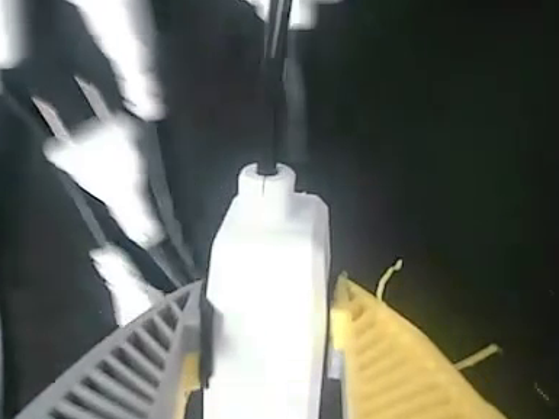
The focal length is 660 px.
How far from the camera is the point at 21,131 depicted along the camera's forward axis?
19.0 centimetres

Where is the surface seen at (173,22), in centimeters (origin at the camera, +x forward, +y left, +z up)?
(17.8, 2.8, 5.0)

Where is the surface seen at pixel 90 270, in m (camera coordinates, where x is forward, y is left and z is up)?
(0.206, 0.058, -0.019)

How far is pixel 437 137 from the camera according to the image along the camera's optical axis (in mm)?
191

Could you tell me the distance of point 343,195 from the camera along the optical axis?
0.20 m

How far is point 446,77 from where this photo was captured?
185 millimetres

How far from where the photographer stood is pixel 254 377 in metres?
0.13

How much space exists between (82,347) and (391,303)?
0.10 metres

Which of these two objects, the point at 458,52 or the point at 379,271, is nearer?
the point at 458,52

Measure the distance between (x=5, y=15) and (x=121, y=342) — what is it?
112 mm

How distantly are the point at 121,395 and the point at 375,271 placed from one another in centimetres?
12.4

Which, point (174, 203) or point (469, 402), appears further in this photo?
point (174, 203)

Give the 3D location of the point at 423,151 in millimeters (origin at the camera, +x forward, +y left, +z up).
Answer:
(193, -42, 17)

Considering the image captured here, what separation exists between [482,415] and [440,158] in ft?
0.37

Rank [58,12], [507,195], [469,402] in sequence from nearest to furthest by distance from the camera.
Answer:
[469,402], [58,12], [507,195]

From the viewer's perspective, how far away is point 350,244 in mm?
205

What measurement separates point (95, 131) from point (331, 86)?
0.07 metres

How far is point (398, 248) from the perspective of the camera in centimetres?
20.5

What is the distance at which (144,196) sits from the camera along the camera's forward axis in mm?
196

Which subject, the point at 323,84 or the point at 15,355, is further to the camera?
the point at 15,355

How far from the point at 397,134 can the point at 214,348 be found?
9.2cm

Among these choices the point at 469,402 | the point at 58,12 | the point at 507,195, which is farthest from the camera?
the point at 507,195

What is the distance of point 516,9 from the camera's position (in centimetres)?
17.8
